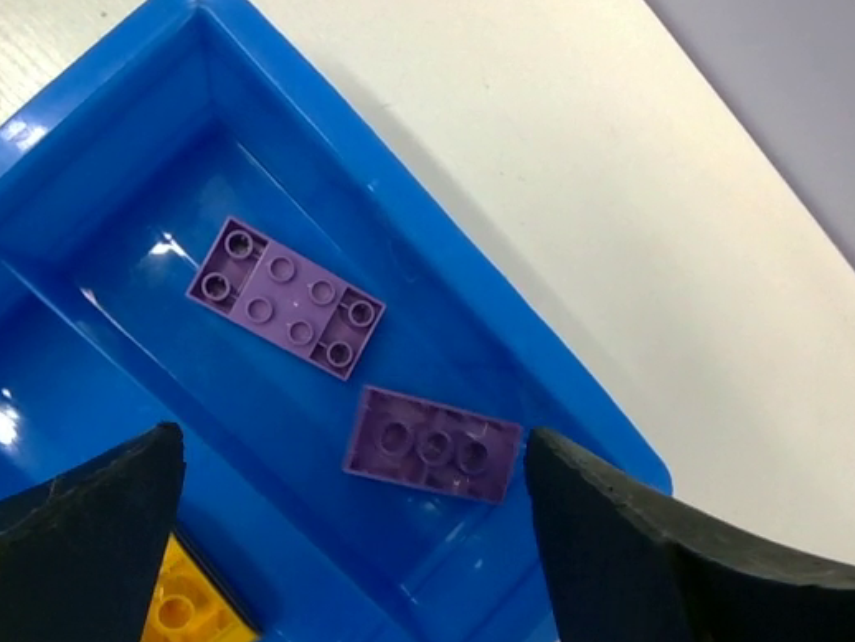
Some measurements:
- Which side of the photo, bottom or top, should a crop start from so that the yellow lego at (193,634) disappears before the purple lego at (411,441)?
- Bottom
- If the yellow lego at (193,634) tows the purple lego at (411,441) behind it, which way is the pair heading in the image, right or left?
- Left
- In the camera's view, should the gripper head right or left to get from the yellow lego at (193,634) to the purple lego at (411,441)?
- Right
